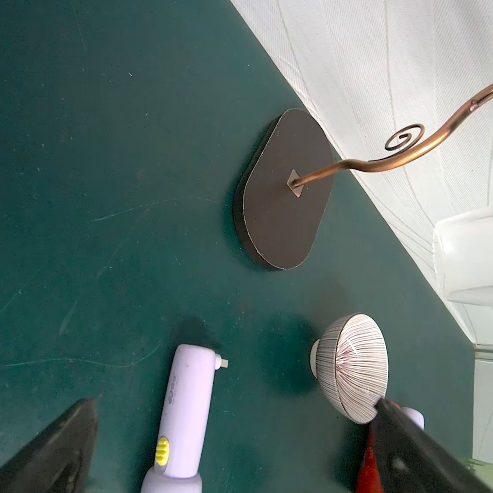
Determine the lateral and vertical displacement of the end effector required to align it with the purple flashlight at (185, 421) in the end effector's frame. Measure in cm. Left 3.8 cm, then down 12.0 cm.
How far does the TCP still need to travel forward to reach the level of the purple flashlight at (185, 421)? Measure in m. 0.083 m.
